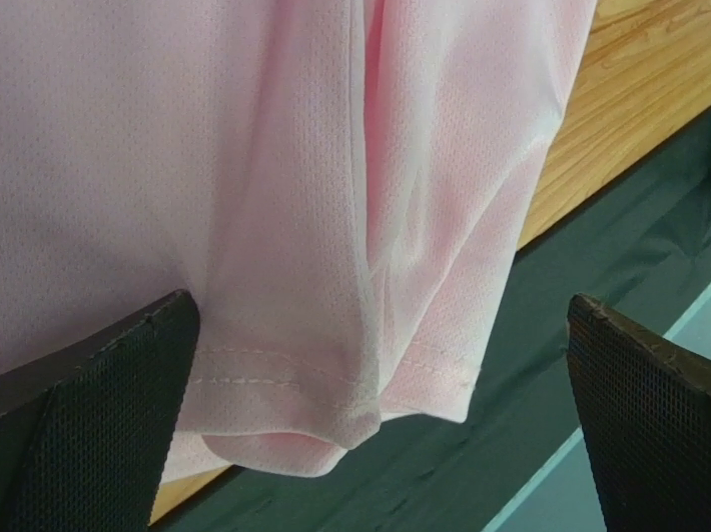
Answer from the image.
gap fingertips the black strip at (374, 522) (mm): 113
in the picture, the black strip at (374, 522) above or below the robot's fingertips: below
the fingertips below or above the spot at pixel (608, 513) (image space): above
